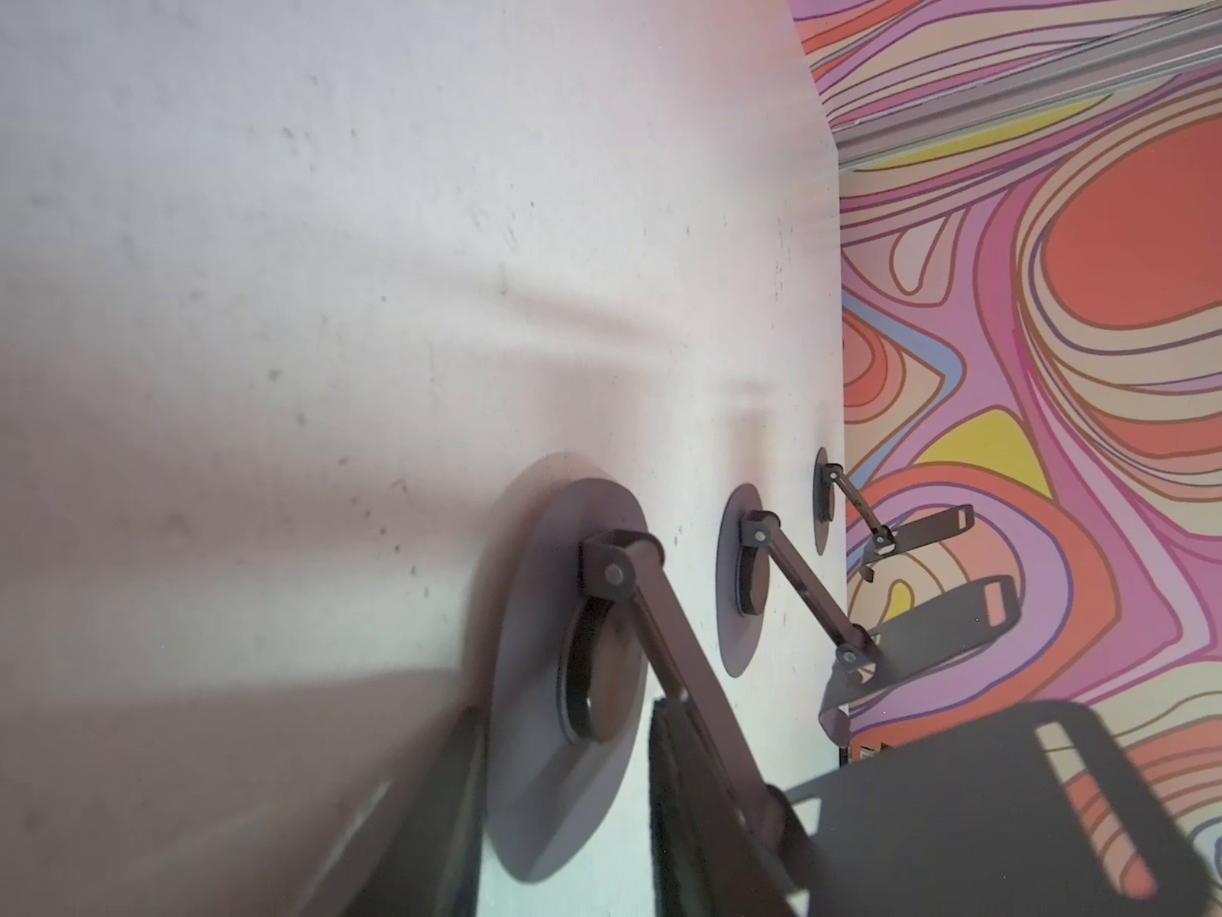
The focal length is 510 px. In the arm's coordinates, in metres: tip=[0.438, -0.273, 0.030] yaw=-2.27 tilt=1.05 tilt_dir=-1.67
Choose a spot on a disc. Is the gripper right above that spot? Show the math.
Disc: at (553, 778)
Where the gripper would land: (507, 725)
Error right in the picture ≈ 0.016 m
Error up in the picture ≈ -0.016 m
Picture right, in the arm's axes = (cos(yaw), sin(yaw)) = (cos(-2.27), sin(-2.27)) = (-0.644, -0.765)
Picture up, in the arm's axes = (-sin(yaw), cos(yaw)) = (0.765, -0.644)
Move = error right × picture right + error up × picture up = 0.016 × (-0.644, -0.765) + (-0.016) × (0.765, -0.644) = (-0.023, -0.002) m
Target = tip + move = (0.438, -0.273) + (-0.023, -0.002) = (0.415, -0.275) m
Distance to move = √((-0.023)² + (-0.002)²) = 0.023 m
Lined up (within 0.02 m)? 0.023 ≥ 0.02, so no
